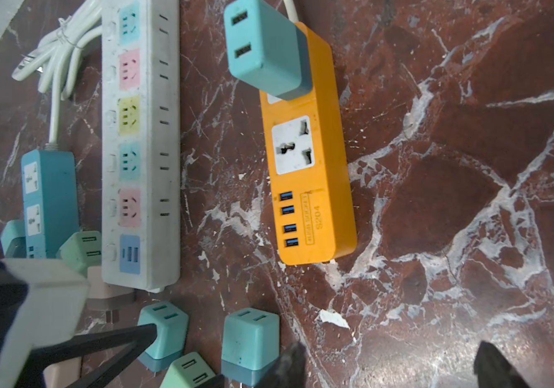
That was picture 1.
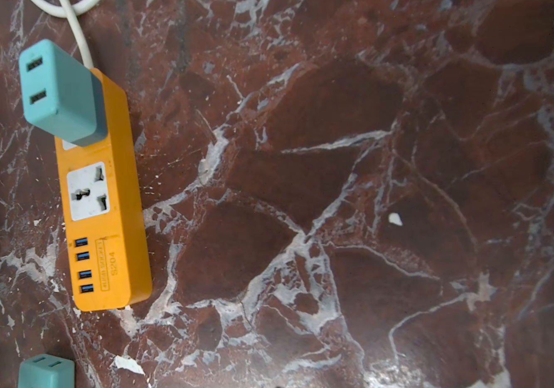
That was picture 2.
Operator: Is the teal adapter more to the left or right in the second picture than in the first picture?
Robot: left
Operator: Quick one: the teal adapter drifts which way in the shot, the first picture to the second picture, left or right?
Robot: left
